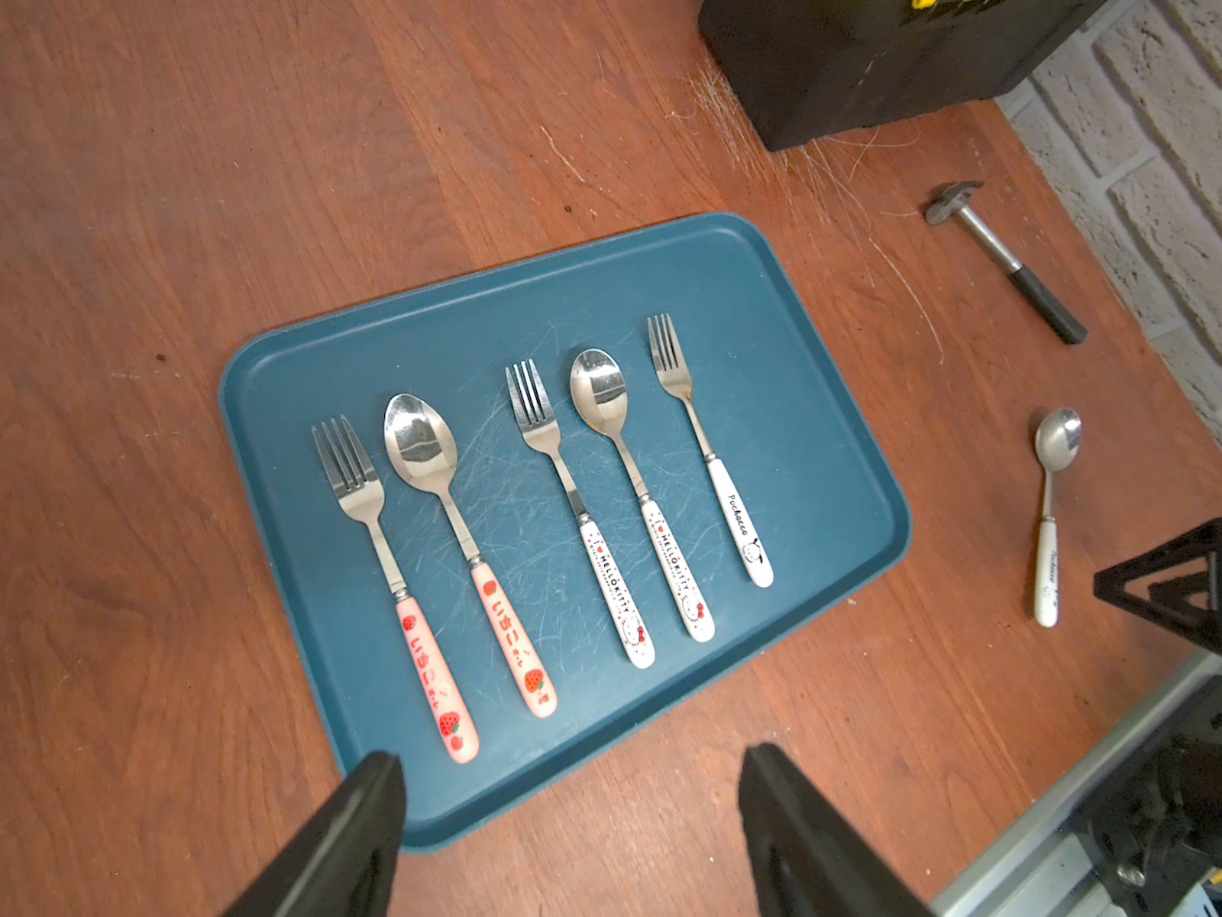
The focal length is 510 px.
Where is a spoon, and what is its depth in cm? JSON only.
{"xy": [417, 434], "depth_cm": 28.0}
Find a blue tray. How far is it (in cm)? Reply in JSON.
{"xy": [432, 341], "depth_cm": 31.7}
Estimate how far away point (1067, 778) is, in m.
0.35
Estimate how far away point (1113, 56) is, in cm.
50.1
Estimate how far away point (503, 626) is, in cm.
27.3
